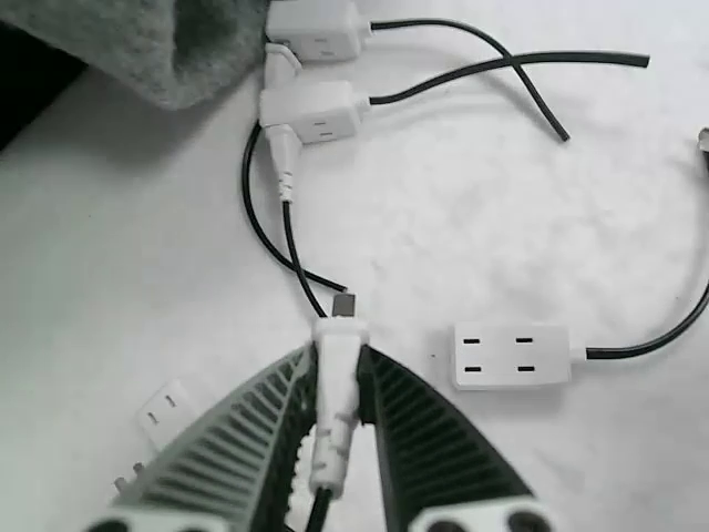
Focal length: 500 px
1. How far back from the lens is the point at (48, 451)?
25.4 cm
2. Depth of the white socket block seen at (172, 406) from the viewer?
24.2 cm
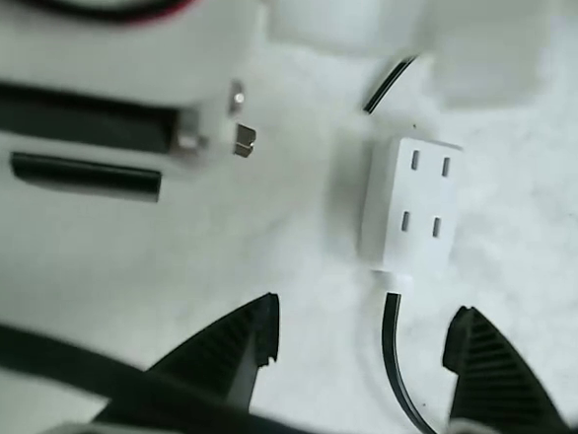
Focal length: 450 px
3. How far back from the lens is the point at (359, 293)?
16.7 cm
4. Depth of the outlet block seen at (408, 206) from the viewer?
14.8 cm
